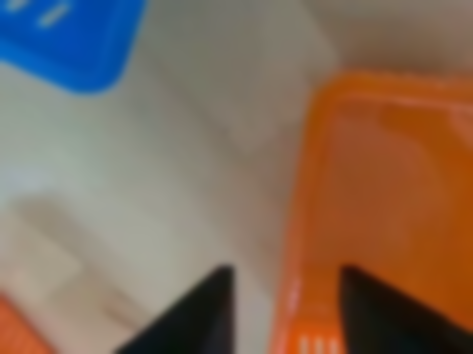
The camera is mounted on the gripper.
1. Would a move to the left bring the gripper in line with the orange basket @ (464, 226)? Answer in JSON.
{"result": false}
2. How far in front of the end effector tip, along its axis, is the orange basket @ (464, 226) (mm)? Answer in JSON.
{"result_mm": 57}
